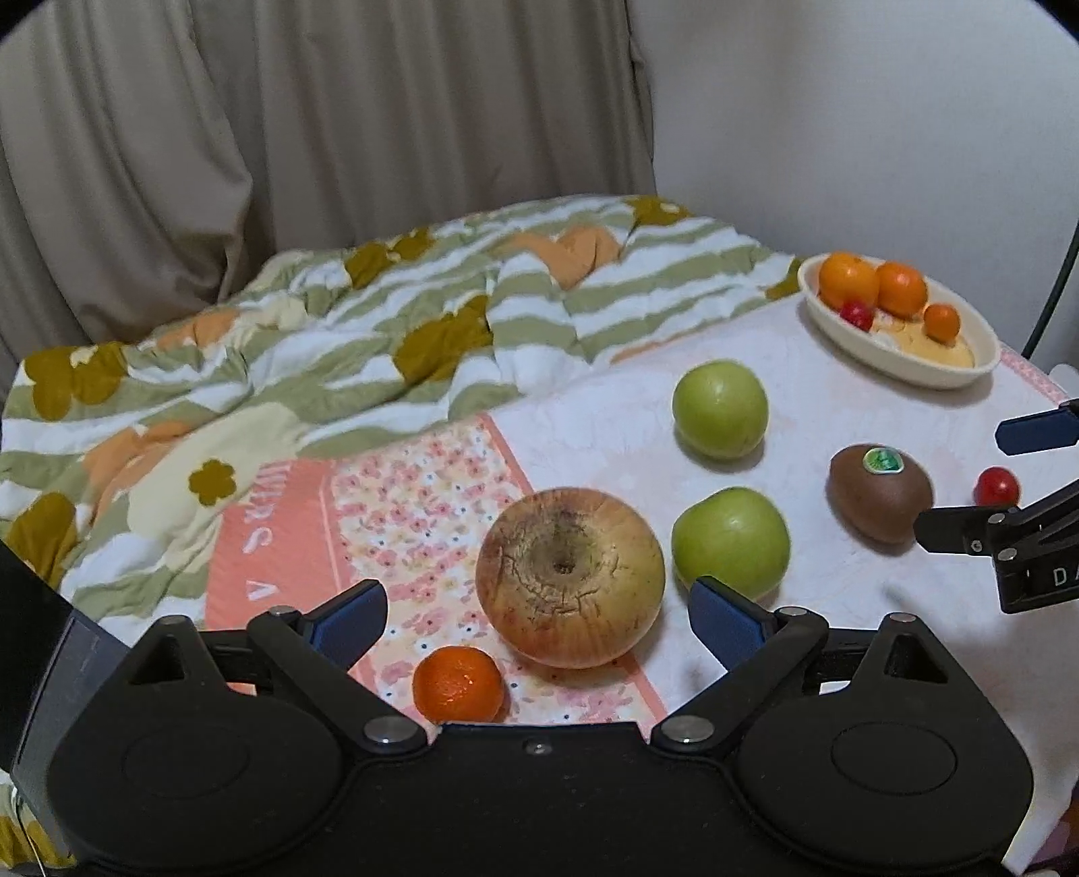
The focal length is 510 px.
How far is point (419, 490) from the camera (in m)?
0.284
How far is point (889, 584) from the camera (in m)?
0.206
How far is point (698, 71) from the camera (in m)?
0.920
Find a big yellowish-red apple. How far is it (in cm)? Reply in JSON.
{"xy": [570, 576], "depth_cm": 17.4}
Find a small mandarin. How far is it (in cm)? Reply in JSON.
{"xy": [458, 682], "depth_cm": 17.6}
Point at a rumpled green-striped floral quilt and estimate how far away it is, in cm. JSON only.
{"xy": [336, 336], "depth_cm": 74.9}
